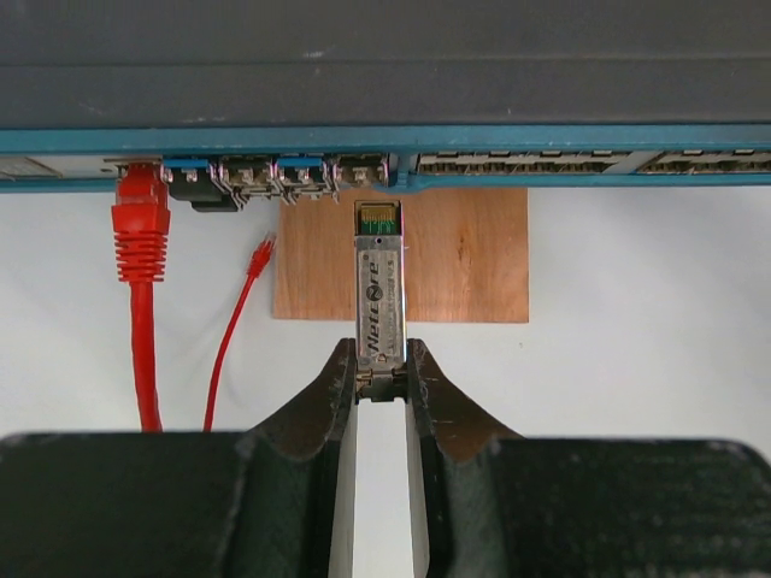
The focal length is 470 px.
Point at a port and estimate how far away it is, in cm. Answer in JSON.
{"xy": [496, 163], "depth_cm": 14.1}
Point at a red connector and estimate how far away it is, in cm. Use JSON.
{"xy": [140, 210], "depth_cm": 13.2}
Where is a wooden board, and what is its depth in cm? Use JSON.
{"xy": [464, 234], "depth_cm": 40.9}
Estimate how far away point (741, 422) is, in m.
0.404
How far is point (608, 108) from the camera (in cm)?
11.2
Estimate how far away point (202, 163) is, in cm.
11.8
